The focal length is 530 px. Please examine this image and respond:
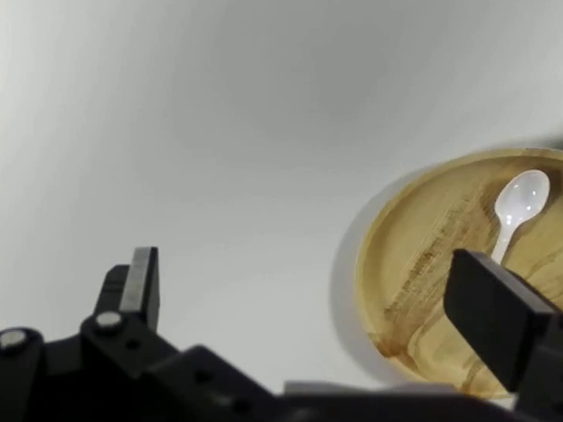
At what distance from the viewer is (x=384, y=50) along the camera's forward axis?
0.46 metres

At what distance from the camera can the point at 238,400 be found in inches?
3.39

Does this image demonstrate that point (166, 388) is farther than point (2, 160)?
No

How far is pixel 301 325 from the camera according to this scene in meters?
0.55

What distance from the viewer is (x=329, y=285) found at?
53.7 cm

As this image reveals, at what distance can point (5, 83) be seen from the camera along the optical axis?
0.46 meters

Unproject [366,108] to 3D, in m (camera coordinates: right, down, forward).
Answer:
(0.071, -0.089, 0.474)

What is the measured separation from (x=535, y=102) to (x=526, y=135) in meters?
0.03

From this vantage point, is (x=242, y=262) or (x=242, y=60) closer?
(x=242, y=60)

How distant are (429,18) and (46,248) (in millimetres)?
412

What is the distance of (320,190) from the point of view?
0.50m

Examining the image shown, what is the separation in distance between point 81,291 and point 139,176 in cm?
14.8

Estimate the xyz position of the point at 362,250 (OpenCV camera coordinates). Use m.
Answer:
(0.074, 0.037, 0.520)

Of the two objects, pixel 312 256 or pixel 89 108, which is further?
pixel 312 256

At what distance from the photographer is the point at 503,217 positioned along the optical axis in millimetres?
513

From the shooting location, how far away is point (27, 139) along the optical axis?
473mm

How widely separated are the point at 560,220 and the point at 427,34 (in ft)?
0.68

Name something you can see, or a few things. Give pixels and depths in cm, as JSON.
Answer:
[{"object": "spoon", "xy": [523, 195], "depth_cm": 50.6}]
